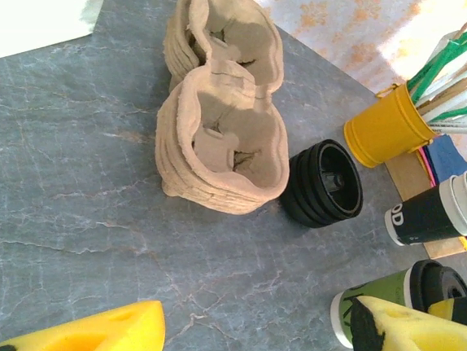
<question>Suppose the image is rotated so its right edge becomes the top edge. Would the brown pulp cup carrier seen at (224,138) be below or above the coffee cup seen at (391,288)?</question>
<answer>Below</answer>
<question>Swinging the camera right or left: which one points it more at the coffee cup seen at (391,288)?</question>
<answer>Right</answer>
